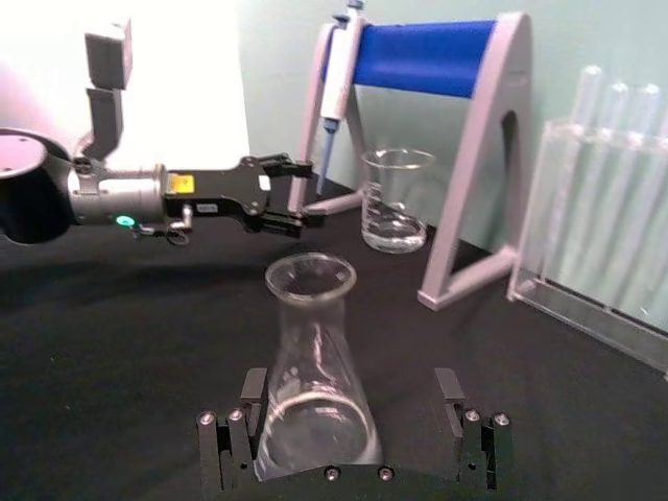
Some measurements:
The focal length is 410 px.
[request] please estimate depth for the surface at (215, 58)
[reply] About 100.9 centimetres.
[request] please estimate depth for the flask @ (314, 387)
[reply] About 21.8 centimetres.
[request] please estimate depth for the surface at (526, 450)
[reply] About 28.1 centimetres.
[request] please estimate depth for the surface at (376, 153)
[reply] About 56.6 centimetres.
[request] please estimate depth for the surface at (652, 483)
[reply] About 26.0 centimetres.
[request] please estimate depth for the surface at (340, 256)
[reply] About 53.4 centimetres.
